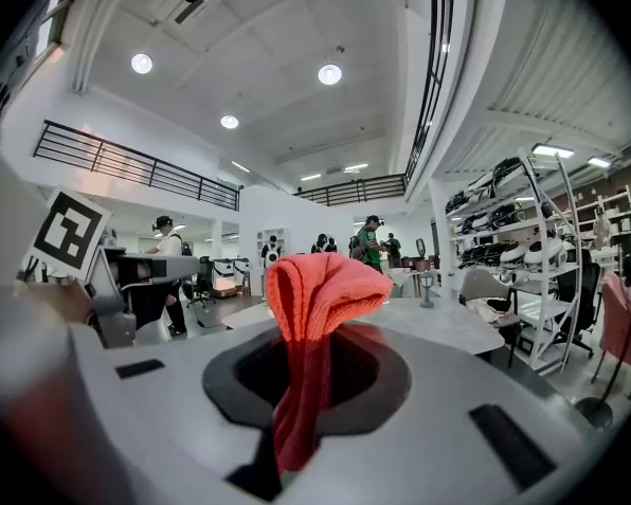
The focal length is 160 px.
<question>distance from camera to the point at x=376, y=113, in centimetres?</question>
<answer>432.8 cm.</answer>
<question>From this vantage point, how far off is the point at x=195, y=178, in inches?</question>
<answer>152.9 in.</answer>
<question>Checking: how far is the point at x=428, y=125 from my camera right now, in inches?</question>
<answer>88.9 in.</answer>
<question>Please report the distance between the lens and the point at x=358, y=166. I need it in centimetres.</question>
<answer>707.8 cm.</answer>
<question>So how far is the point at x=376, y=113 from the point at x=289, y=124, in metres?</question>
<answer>3.254 m.</answer>
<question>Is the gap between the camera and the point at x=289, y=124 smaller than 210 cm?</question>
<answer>No.</answer>
